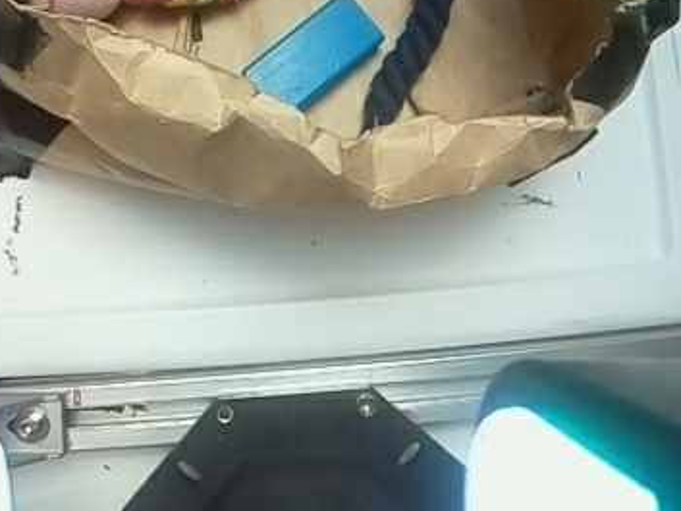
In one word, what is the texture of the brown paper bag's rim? Crumpled
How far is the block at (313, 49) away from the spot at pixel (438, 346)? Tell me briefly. Close to 143 mm.
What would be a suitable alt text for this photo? A robot's wrist camera looks down at an open paper bag with a few objects inside, resting on a white surface.
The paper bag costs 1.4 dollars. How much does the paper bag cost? 1.4 dollars
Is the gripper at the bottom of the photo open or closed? It looks open
